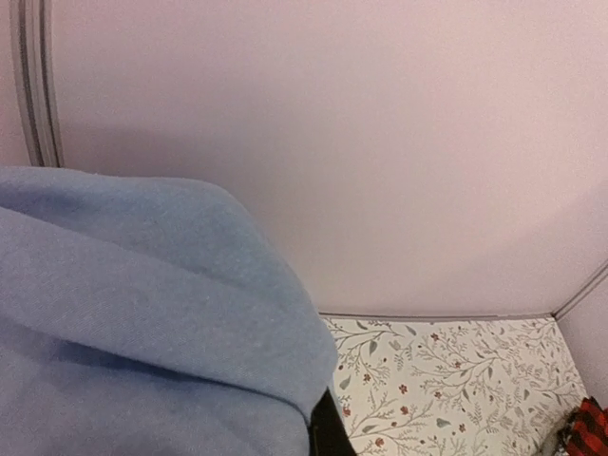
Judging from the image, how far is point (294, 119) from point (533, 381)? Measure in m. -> ~0.749m.
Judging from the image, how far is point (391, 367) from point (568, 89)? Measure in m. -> ~0.513m.
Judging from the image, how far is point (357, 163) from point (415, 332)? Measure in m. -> ~0.390m.
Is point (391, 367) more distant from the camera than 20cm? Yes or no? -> Yes.
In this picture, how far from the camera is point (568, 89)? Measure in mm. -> ~292mm.
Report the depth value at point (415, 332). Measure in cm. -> ~58.4cm.
